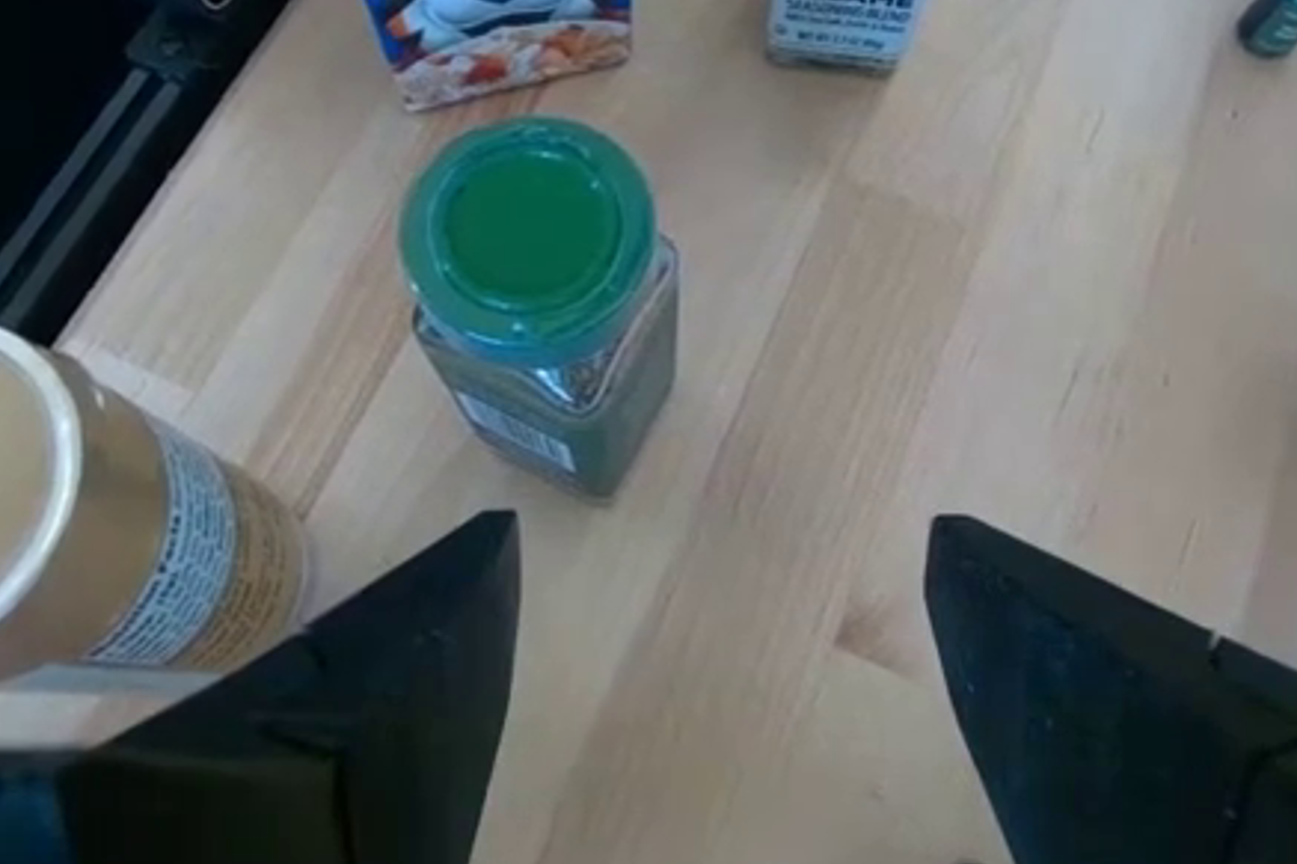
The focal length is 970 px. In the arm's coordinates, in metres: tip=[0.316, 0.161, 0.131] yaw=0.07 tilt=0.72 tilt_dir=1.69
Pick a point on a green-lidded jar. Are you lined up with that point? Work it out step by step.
Green-lidded jar: pixel (538, 253)
Where the gripper would land if lowered straight down: (704, 666)
Error right in the picture ≈ -0.029 m
Error up in the picture ≈ 0.058 m
Picture right, in the arm's axes = (cos(yaw), sin(yaw)) = (cos(0.07), sin(0.07)) = (0.998, 0.070)
Picture up, in the arm's axes = (-sin(yaw), cos(yaw)) = (-0.070, 0.998)
Move = error right × picture right + error up × picture up = -0.029 × (0.998, 0.070) + 0.058 × (-0.070, 0.998) = (-0.033, 0.056) m
Target = tip + move = (0.316, 0.161) + (-0.033, 0.056) = (0.283, 0.217) m
Distance to move = √((-0.033)² + 0.056²) = 0.065 m
Lined up (within 0.02 m)? 0.065 ≥ 0.02, so no
